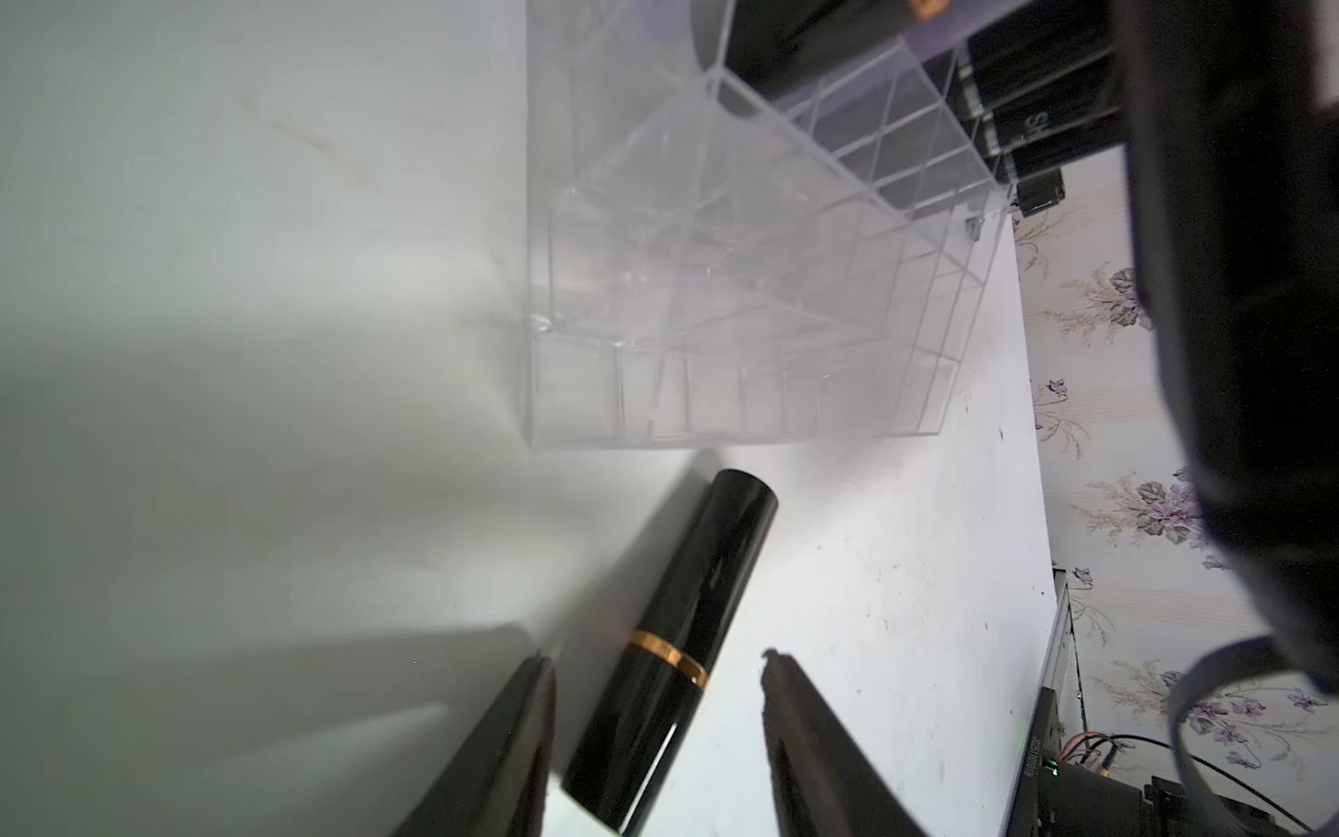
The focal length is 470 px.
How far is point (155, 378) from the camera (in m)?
0.060
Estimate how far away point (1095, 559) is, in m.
0.595
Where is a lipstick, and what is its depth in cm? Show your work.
Pixel: (634, 734)
Endpoints: (633, 631), (712, 667)
Size in the image = √((712 − 633)² + (667 − 631)²) = 87 px
Real size ≈ 2.0 cm
Depth = focal length × real size / size in the image = 470 × 2.0 / 87 = 10.8 cm
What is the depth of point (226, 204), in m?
0.065
